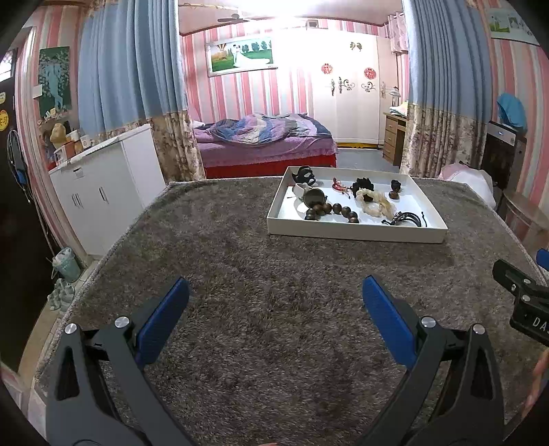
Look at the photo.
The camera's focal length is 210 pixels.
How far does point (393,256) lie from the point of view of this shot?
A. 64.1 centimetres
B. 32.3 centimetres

B. 32.3 centimetres

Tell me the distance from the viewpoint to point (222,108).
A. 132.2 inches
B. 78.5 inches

A. 132.2 inches

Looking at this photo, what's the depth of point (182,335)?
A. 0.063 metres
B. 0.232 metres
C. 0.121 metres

B. 0.232 metres

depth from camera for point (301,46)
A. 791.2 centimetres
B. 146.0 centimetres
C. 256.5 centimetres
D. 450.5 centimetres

C. 256.5 centimetres

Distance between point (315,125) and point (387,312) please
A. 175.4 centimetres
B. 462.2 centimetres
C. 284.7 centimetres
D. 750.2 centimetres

C. 284.7 centimetres

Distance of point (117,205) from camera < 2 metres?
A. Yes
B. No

A. Yes

